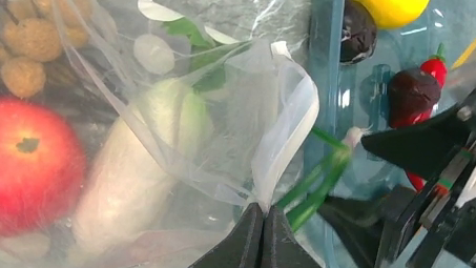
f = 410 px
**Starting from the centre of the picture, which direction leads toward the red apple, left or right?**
Left.

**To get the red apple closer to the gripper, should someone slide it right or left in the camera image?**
Right.

